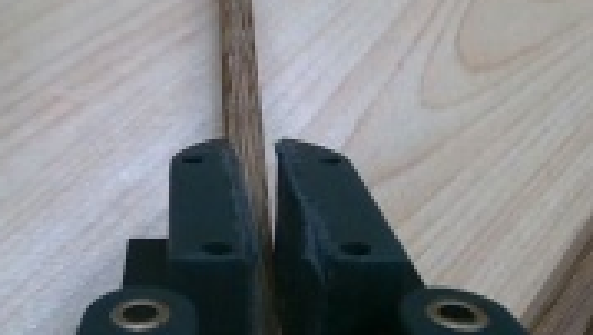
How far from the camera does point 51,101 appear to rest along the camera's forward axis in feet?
0.453

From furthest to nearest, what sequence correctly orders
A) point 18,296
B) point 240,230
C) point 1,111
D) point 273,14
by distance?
point 273,14 > point 1,111 > point 18,296 > point 240,230

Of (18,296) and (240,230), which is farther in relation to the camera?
(18,296)

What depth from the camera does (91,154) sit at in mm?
132

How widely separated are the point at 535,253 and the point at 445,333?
0.070 m

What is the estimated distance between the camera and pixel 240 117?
13.9 cm

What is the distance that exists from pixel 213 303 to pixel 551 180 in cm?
8.9

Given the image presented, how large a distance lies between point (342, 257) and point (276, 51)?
84 mm

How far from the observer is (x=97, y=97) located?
0.459 ft

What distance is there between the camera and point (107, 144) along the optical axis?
0.441ft

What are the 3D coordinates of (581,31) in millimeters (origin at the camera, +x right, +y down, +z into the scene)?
(62, -30, 170)

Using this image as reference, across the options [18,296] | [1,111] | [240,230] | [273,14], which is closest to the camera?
[240,230]

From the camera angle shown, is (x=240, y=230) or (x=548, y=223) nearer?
(x=240, y=230)

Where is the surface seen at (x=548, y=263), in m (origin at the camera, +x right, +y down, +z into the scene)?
(0.043, 0.017, 0.134)

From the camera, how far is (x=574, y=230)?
0.139 meters

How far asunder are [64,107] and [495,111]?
0.284ft

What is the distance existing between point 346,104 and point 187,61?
0.034 metres

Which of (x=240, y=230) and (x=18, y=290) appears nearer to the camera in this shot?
(x=240, y=230)

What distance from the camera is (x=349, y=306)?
78mm

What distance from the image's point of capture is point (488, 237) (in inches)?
5.33

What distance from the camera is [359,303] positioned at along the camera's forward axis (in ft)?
0.258

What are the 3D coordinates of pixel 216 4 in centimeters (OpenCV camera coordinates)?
(-1.8, -3.6, 16.0)
